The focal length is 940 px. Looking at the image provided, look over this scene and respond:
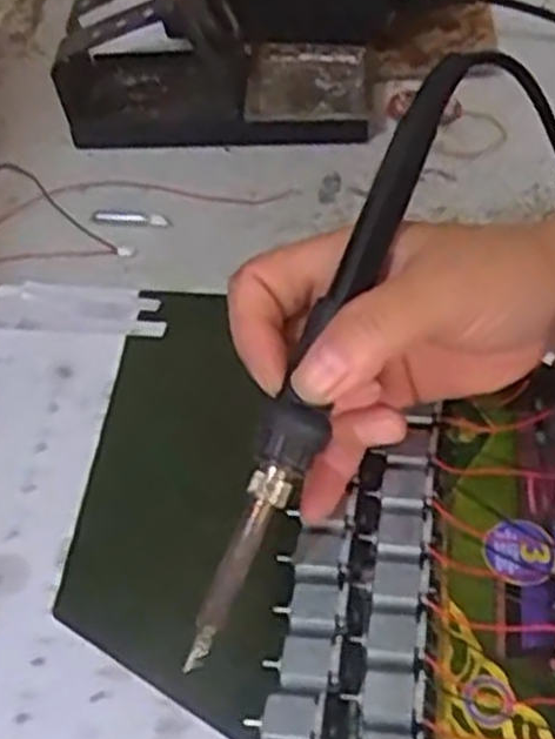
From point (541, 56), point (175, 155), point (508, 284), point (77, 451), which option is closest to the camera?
point (508, 284)

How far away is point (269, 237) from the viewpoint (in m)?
0.467

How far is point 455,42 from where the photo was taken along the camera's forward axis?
562 mm

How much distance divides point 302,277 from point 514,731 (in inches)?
6.30

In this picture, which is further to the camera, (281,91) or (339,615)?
(281,91)

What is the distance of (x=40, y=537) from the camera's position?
13.84 inches

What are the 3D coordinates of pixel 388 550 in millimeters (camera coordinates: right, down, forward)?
(38, 63, 324)

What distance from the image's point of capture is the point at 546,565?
0.330 m

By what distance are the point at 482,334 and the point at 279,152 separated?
0.790 ft

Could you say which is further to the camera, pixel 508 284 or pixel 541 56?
pixel 541 56

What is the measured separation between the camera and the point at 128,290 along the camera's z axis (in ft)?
1.443

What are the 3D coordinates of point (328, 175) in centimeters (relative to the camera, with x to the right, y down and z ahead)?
(2.6, -9.9, 48.9)

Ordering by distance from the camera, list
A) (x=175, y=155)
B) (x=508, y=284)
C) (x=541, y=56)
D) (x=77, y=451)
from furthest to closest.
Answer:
1. (x=541, y=56)
2. (x=175, y=155)
3. (x=77, y=451)
4. (x=508, y=284)

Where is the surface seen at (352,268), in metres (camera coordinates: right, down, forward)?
(0.024, -0.032, 0.299)

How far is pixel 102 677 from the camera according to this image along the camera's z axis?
1.023ft

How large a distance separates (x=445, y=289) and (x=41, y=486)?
179mm

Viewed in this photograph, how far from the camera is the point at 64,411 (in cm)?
39.1

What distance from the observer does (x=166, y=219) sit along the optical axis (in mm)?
472

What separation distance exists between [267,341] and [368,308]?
36mm

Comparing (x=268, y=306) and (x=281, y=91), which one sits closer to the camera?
(x=268, y=306)

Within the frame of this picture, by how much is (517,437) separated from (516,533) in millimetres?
44

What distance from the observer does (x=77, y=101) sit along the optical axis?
0.525 m

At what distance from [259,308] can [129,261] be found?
0.167 m
